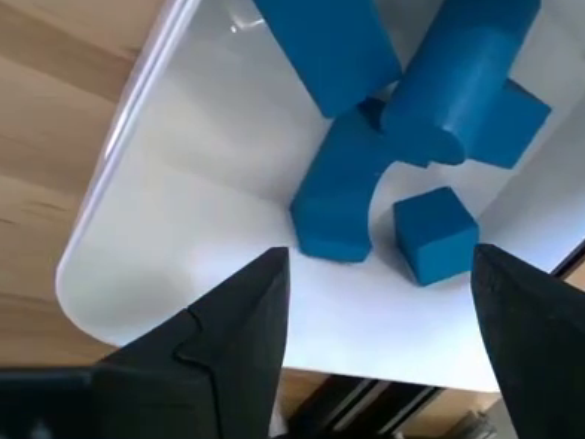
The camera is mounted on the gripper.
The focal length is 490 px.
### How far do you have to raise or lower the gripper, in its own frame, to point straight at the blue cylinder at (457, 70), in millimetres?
36 up

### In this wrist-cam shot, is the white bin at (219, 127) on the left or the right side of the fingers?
left

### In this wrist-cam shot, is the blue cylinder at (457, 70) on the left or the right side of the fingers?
right

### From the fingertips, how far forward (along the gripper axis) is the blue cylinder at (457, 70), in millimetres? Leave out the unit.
54

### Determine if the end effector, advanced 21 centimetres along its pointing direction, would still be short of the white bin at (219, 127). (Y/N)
N.

